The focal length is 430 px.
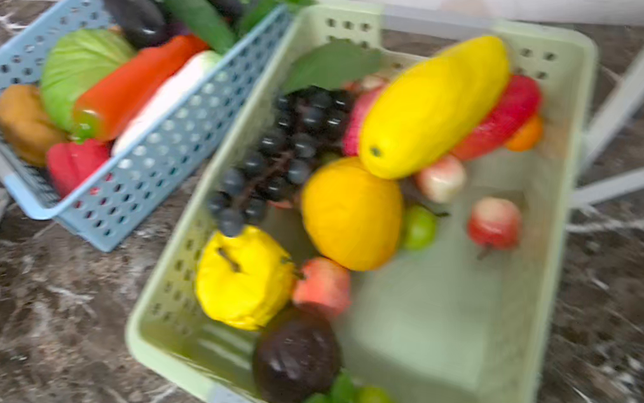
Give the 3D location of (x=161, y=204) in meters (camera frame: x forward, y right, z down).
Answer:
(0.376, -0.150, 0.002)

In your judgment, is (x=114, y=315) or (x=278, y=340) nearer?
(x=278, y=340)

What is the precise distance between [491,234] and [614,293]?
87 millimetres

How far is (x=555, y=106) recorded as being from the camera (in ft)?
1.09

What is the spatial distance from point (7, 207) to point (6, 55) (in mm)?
141

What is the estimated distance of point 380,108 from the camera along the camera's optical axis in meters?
0.27

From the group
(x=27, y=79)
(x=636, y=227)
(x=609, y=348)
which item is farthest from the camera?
(x=27, y=79)

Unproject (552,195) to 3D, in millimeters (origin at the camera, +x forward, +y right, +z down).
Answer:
(271, 130, -3)

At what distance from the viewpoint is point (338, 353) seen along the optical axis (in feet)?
0.87

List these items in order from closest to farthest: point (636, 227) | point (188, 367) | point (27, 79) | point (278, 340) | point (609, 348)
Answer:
point (188, 367)
point (278, 340)
point (609, 348)
point (636, 227)
point (27, 79)

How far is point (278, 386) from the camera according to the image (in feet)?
0.81

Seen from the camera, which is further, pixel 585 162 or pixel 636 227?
pixel 636 227

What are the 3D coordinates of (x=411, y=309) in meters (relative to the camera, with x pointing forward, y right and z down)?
(0.312, 0.060, 0.072)

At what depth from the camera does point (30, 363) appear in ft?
1.03

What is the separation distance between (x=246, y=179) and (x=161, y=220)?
129 millimetres

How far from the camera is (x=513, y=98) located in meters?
0.32

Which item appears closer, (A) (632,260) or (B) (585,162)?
(B) (585,162)

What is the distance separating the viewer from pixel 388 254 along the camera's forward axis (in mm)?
294

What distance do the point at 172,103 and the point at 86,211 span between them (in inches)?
4.18

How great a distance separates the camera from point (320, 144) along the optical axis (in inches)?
12.43

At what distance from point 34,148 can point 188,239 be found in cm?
20.8

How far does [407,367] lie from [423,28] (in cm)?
23.1

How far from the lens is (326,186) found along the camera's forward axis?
0.28 metres
